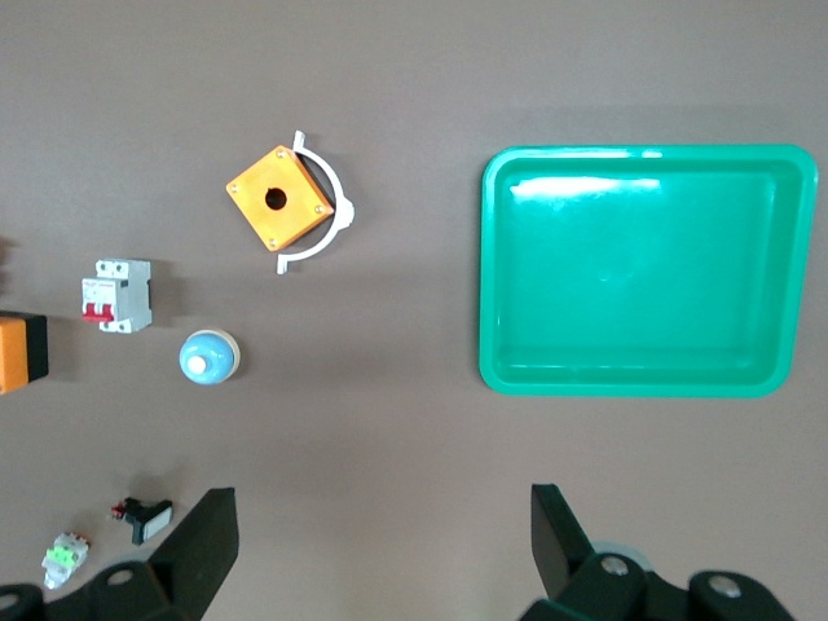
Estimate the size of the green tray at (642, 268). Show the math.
Real size ≈ 33.1 cm
Edge pixels: (481, 268), (803, 271)
Size in the image = √((803 − 481)² + (271 − 268)²) = 322 px
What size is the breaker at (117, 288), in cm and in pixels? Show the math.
Real size ≈ 7.8 cm
Edge pixels: (117, 259), (117, 331)
Size in the image = 331 − 259 = 72 px
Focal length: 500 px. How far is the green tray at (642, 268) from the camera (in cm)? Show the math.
Distance = focal length × real size ÷ size in the image = 500 × 33.1 ÷ 322 = 51.4 cm
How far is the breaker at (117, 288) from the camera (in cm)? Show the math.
Distance = focal length × real size ÷ size in the image = 500 × 7.8 ÷ 72 = 54.2 cm
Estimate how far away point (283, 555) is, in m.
0.635
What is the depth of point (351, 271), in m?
0.560
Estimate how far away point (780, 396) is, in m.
0.562
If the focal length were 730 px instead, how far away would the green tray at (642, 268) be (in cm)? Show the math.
Distance = focal length × real size ÷ size in the image = 730 × 33.1 ÷ 322 = 75.0 cm
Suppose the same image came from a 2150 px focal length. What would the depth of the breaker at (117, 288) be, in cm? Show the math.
Distance = focal length × real size ÷ size in the image = 2150 × 7.8 ÷ 72 = 232.9 cm
